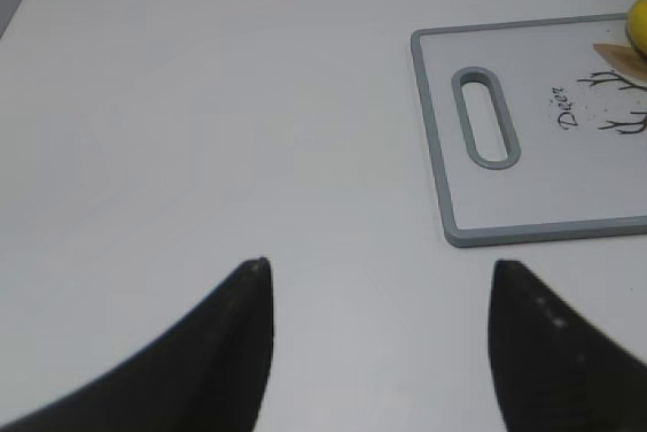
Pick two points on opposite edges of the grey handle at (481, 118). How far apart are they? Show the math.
Physical span: about 4.1 cm
Edges: (462, 125), (509, 110)
Span in the image = sqrt((509 - 462)^2 + (125 - 110)^2) = 49 px
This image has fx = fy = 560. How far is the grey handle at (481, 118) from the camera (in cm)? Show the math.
Depth = focal length * physical span / span in the image = 560 * 4.1 / 49 = 46.9 cm
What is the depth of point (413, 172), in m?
0.425
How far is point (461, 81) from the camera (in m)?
0.481
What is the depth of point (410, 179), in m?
0.422
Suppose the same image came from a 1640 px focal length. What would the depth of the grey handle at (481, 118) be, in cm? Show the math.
Depth = focal length * physical span / span in the image = 1640 * 4.1 / 49 = 137.2 cm
